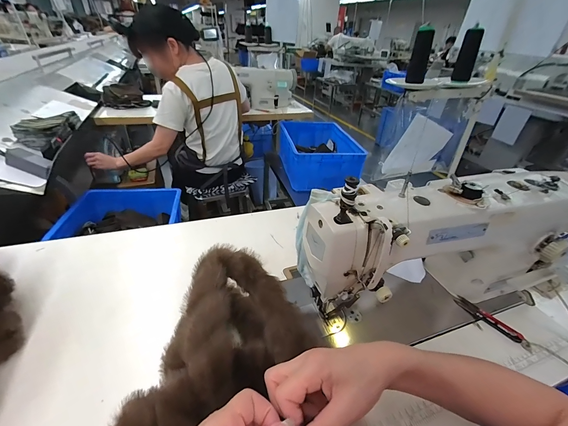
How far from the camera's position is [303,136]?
1605mm

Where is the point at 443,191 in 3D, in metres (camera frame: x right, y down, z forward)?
(0.233, -0.032, 0.383)

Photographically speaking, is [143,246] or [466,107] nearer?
[143,246]

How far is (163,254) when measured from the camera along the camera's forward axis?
584 mm

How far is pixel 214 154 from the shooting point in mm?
1215

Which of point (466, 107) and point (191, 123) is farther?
point (191, 123)

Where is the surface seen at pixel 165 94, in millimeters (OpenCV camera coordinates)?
(-453, -454, 1009)

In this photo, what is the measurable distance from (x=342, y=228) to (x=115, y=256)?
19.53 inches

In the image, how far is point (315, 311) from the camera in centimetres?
45.4

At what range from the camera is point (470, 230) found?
1.198ft

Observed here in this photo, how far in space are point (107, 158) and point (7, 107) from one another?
1.876ft

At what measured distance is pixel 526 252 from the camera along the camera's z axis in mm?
467

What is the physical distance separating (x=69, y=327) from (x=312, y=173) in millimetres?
1021

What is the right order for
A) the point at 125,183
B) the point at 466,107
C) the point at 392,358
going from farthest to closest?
1. the point at 125,183
2. the point at 466,107
3. the point at 392,358

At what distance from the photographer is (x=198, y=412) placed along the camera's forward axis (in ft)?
0.82

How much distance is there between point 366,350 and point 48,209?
58.65 inches

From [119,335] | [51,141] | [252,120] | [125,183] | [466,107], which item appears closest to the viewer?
[119,335]

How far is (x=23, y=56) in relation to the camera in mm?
1643

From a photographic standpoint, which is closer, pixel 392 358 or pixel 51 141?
pixel 392 358

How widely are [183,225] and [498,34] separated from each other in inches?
35.12

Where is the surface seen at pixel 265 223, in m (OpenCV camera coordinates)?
(-0.046, 0.026, 0.634)

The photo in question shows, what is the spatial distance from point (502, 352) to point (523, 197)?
25.1 centimetres

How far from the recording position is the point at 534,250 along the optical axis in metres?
0.46
